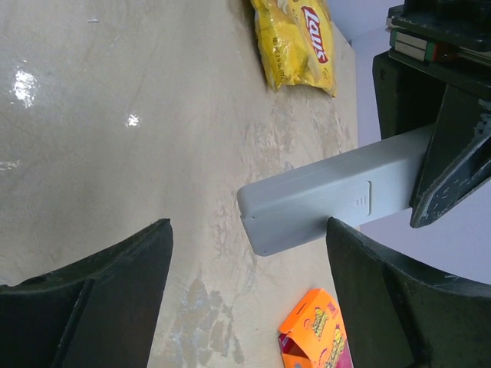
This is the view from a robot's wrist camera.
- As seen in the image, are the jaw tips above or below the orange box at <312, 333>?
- above
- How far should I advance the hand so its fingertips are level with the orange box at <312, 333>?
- 0.019 meters
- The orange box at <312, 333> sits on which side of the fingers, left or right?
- right
